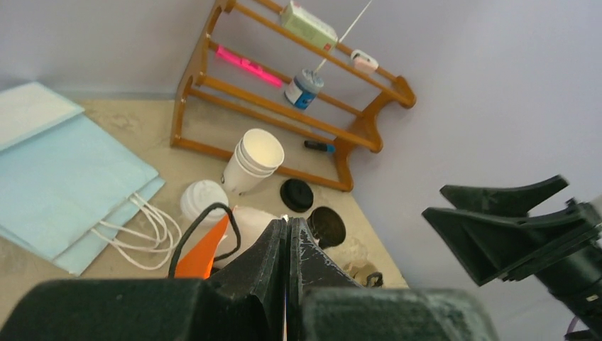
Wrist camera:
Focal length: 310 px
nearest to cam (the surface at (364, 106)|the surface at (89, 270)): The surface at (89, 270).
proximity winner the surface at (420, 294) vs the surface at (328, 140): The surface at (420, 294).
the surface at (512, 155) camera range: 65.7 cm.
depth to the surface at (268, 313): 6.6 cm.
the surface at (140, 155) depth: 57.6 cm.
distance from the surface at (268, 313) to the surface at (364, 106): 86.4 cm.
